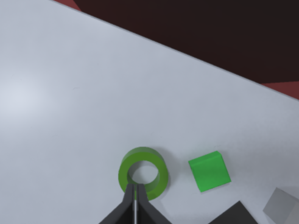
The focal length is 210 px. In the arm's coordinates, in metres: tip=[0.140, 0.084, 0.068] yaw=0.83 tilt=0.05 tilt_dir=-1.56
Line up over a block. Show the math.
Block: pixel (209, 171)
Going straight down, the gripper lands at: (137, 165)
Offset right in the picture ≈ 0.071 m
Offset up in the picture ≈ 0.001 m
Picture right, in the arm's axes = (cos(yaw), sin(yaw)) = (cos(0.83), sin(0.83)) = (0.675, 0.738)
Picture up, in the arm's axes = (-sin(yaw), cos(yaw)) = (-0.738, 0.675)
Move = offset right × picture right + offset up × picture up = 0.071 × (0.675, 0.738) + 0.001 × (-0.738, 0.675) = (0.047, 0.053) m
Target = tip + move = (0.140, 0.084) + (0.047, 0.053) = (0.187, 0.137) m
Distance to move = √(0.047² + 0.053²) = 0.071 m
Lined up before moving (within 0.02 m)? 0.071 ≥ 0.02, so no
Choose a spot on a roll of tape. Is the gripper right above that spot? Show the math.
Roll of tape: pixel (148, 156)
Going straight down, the gripper lands at: (137, 165)
Offset right in the picture ≈ 0.011 m
Offset up in the picture ≈ 0.017 m
Picture right, in the arm's axes = (cos(yaw), sin(yaw)) = (cos(0.83), sin(0.83)) = (0.675, 0.738)
Picture up, in the arm's axes = (-sin(yaw), cos(yaw)) = (-0.738, 0.675)
Move = offset right × picture right + offset up × picture up = 0.011 × (0.675, 0.738) + 0.017 × (-0.738, 0.675) = (-0.005, 0.020) m
Target = tip + move = (0.140, 0.084) + (-0.005, 0.020) = (0.135, 0.104) m
Distance to move = √((-0.005)² + 0.020²) = 0.021 m
Lined up (within 0.02 m)? 0.021 ≥ 0.02, so no
